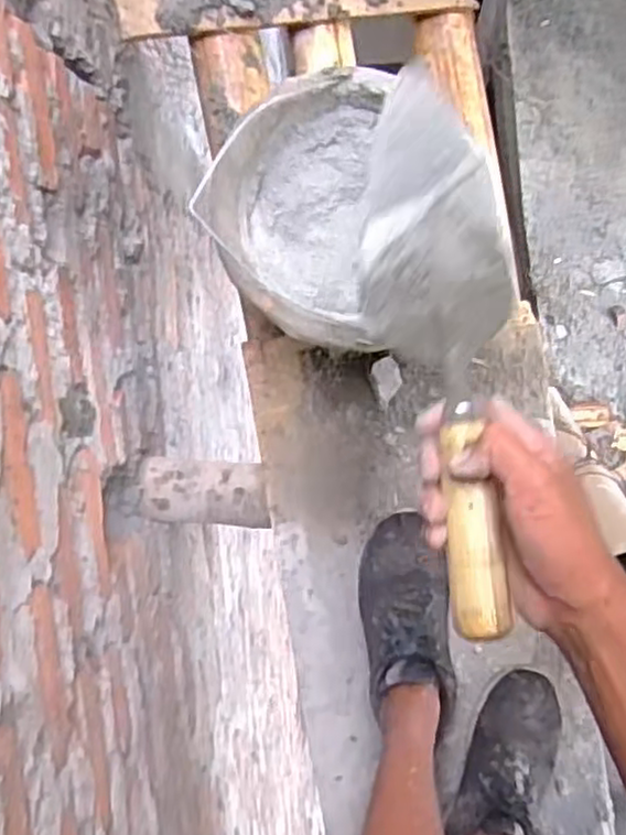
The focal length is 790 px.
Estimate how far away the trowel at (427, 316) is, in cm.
45.4
